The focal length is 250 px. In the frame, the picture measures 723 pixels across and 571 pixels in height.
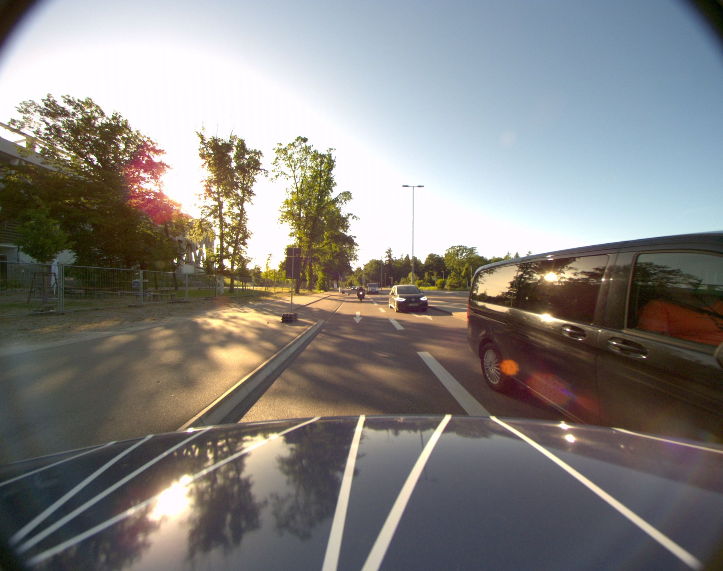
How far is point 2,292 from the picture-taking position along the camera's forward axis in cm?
1887

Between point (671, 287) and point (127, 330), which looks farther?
point (127, 330)

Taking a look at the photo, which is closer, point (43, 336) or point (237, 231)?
point (43, 336)

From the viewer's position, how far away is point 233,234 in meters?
29.3

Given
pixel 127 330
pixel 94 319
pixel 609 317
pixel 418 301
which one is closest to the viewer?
pixel 609 317

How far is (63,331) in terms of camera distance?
25.5 ft

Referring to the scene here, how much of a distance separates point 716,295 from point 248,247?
3797cm

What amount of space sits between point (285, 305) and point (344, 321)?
813cm

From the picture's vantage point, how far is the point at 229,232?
29265mm

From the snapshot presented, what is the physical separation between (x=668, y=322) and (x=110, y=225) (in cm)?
3323

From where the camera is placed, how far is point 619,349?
1.98 m

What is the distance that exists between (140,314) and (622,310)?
15620 millimetres

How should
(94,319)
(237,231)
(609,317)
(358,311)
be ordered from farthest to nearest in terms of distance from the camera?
(237,231) → (358,311) → (94,319) → (609,317)

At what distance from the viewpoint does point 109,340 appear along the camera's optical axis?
6.85 m

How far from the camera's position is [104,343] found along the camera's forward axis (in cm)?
648

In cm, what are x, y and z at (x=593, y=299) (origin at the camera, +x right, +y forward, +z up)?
(189, 208, -9)

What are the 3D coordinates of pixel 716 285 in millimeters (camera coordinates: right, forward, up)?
(2058, 1479, 14)

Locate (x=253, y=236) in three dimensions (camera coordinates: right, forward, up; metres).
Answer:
(-13.99, 32.46, 6.57)

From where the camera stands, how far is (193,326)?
9205 millimetres

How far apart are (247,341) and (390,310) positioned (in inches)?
419

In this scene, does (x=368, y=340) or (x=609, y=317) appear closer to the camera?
(x=609, y=317)

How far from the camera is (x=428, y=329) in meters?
9.25

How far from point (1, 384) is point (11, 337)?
4.87 meters
